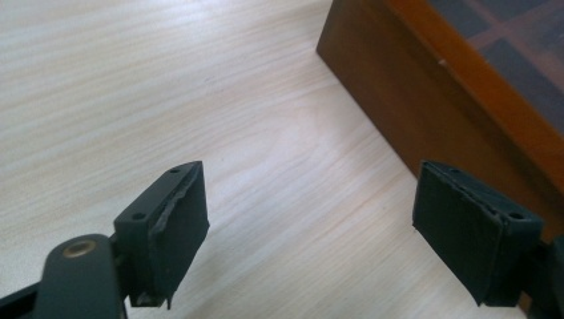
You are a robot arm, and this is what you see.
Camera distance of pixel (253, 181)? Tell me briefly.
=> Approximately 15 cm.
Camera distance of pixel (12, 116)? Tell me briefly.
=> Approximately 15 cm.
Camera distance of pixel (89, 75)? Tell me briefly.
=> Approximately 16 cm.
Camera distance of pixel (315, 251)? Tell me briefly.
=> Approximately 14 cm.
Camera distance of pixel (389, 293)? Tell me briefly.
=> Approximately 14 cm.
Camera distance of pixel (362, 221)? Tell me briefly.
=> Approximately 16 cm.
